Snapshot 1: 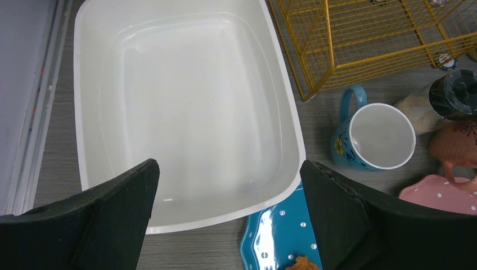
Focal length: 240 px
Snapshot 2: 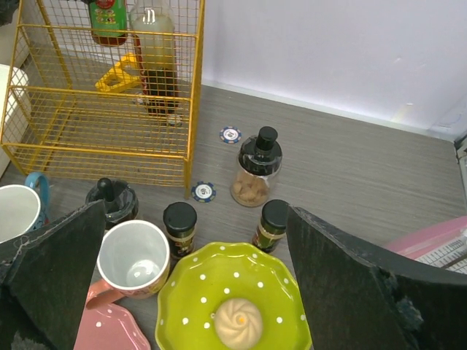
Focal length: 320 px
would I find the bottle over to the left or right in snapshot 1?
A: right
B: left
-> A
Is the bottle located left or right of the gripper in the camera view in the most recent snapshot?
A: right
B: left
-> B
